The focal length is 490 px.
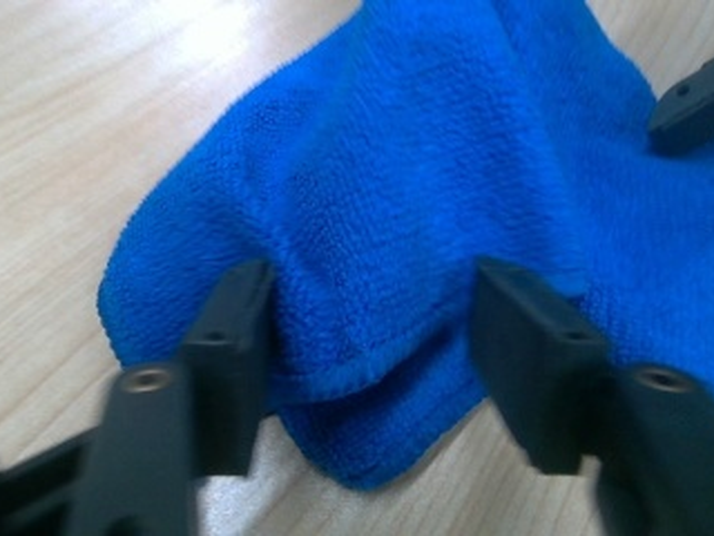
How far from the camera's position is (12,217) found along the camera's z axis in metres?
0.143

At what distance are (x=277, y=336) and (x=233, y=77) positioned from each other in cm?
11.9

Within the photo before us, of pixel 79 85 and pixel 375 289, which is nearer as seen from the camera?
pixel 375 289

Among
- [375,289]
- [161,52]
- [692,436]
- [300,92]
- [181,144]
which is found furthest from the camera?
[161,52]

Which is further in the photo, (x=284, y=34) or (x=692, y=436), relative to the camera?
(x=284, y=34)

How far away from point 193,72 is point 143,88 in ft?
0.060

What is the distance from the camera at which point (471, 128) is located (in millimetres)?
109

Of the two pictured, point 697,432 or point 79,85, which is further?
point 79,85

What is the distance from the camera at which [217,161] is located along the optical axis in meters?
0.096

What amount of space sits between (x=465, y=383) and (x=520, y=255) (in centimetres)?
2.9

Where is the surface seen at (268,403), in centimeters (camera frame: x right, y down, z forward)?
(-1.7, 2.6, 9.2)

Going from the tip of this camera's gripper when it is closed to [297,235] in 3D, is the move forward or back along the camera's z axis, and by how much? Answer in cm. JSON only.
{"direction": "back", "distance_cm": 1.9}

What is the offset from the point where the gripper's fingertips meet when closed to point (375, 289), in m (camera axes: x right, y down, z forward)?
(0.002, -0.003, -0.022)

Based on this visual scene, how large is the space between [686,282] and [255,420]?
101mm

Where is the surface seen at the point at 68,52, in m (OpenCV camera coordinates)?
(-0.111, -0.083, 0.177)

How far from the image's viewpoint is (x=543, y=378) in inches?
2.82

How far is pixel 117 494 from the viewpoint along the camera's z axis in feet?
0.151

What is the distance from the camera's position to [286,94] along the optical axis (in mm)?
113

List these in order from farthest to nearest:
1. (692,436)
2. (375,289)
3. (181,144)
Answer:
(181,144) → (375,289) → (692,436)

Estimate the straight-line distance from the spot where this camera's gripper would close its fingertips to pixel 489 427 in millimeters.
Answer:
43

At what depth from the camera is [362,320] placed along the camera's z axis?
0.295 ft

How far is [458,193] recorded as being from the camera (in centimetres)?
10.4

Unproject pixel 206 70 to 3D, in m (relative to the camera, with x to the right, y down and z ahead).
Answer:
(-0.055, -0.072, 0.172)

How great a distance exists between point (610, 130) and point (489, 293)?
0.298 ft

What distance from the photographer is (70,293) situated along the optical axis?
0.131 m

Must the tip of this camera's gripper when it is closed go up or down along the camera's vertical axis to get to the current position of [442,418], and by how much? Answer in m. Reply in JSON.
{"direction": "down", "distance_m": 0.027}
